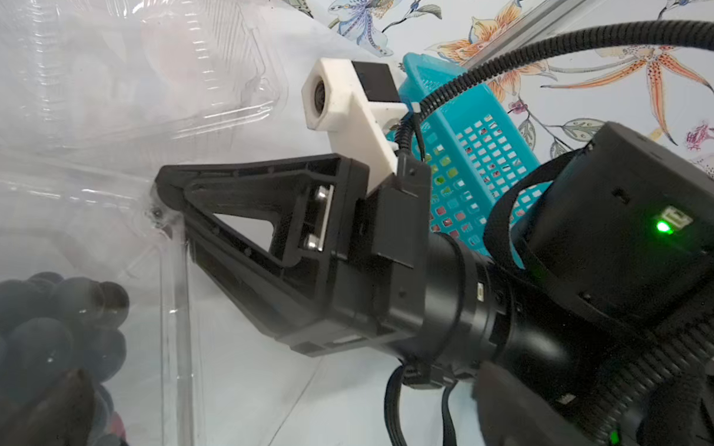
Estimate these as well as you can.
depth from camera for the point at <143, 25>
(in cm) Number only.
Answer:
26.0
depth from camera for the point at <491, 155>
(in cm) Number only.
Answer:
54.5
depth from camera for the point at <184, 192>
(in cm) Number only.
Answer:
15.1
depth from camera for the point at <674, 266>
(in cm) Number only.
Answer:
14.0
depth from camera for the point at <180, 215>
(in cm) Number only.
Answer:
15.6
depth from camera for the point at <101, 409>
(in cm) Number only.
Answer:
10.9
